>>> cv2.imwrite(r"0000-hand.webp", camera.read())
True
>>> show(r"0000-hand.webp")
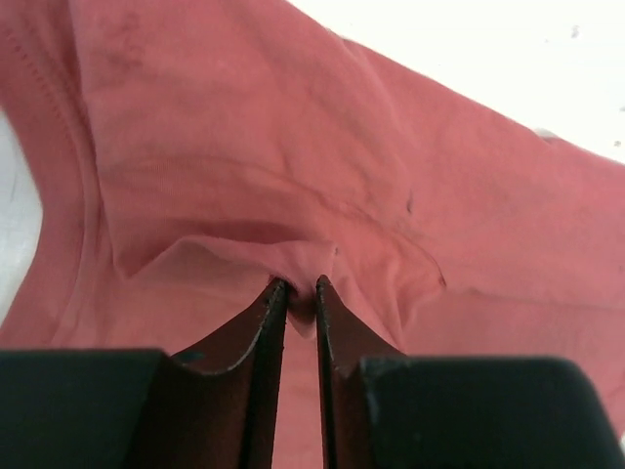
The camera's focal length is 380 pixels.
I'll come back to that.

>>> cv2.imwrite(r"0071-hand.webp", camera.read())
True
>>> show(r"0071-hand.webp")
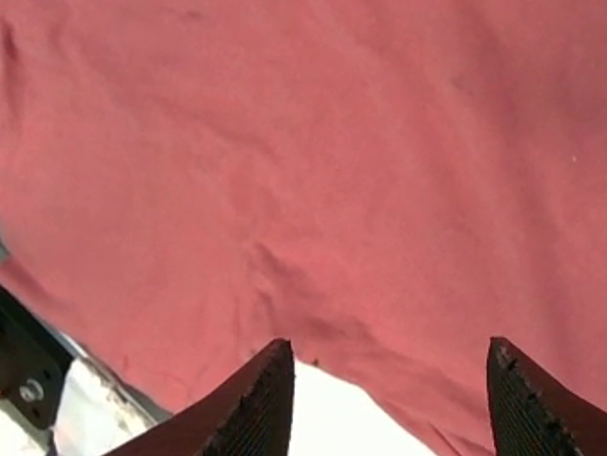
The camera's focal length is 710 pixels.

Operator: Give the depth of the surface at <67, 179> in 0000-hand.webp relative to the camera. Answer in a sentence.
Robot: I'd estimate 15.5 cm.
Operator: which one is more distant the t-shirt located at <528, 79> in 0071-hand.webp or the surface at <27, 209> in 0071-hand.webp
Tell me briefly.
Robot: The surface at <27, 209> in 0071-hand.webp.
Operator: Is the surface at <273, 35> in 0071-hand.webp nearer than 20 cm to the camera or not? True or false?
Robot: false
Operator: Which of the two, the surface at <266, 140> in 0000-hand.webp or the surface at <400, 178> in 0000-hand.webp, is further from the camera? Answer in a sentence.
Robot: The surface at <400, 178> in 0000-hand.webp is further away.
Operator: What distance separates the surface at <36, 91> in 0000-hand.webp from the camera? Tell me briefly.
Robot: Roughly 14.4 cm from the viewpoint.
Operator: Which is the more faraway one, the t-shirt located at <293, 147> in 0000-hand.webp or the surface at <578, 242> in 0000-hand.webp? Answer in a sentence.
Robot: My answer is the surface at <578, 242> in 0000-hand.webp.
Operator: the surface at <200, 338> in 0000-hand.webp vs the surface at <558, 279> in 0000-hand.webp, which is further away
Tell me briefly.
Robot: The surface at <558, 279> in 0000-hand.webp, I'd say.
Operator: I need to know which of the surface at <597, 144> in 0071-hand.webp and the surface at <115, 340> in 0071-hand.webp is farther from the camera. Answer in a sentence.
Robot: It would be the surface at <115, 340> in 0071-hand.webp.
